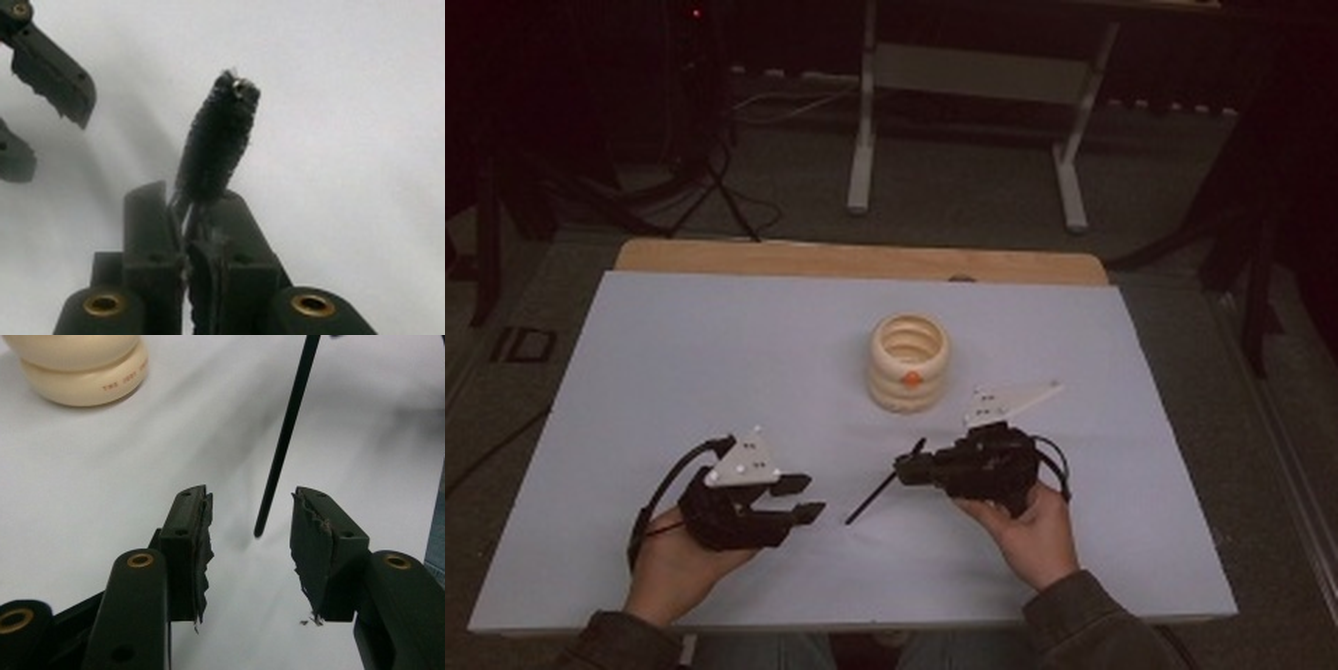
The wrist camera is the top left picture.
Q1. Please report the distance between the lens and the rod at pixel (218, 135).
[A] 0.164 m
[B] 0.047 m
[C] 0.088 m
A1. C

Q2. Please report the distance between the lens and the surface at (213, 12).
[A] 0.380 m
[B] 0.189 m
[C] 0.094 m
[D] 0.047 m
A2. A

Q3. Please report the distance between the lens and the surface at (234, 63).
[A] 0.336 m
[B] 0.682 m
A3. A

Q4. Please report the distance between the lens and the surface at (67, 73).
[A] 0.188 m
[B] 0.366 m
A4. A

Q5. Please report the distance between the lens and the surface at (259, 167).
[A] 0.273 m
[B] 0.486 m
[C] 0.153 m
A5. A

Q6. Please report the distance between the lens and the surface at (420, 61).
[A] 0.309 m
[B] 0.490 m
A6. A

